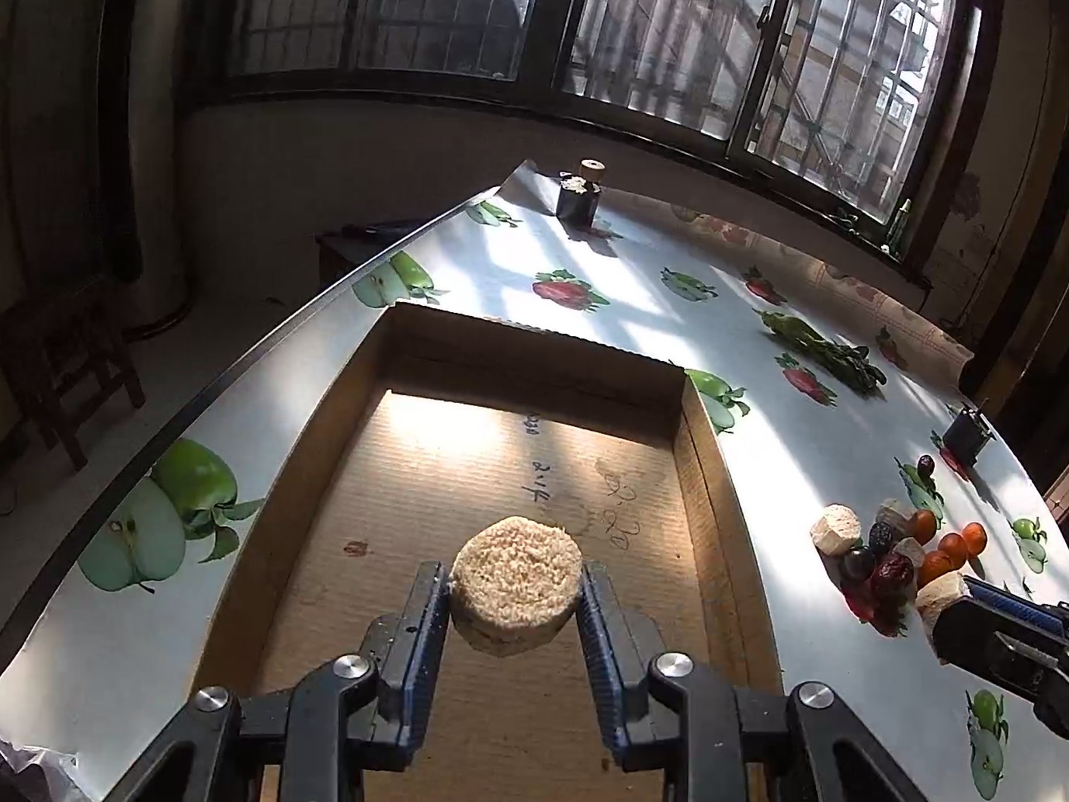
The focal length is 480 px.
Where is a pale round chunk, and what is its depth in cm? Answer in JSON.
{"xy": [516, 595], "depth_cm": 10.4}
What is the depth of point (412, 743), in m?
0.069
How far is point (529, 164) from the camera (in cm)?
65.2
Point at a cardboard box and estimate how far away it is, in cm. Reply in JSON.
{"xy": [515, 703], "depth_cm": 16.6}
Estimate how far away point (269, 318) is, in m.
1.613
